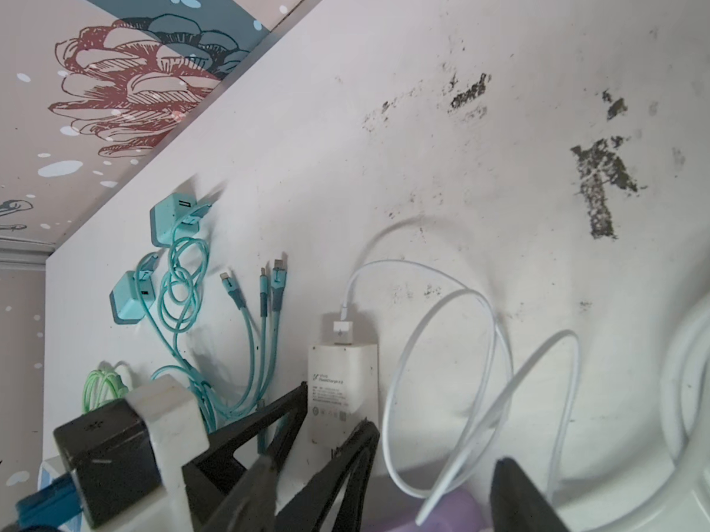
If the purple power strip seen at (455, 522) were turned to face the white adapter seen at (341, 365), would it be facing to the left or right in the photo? Left
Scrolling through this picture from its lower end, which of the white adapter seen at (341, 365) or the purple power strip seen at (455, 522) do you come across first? The purple power strip
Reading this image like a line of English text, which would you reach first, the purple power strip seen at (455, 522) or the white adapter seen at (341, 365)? The white adapter
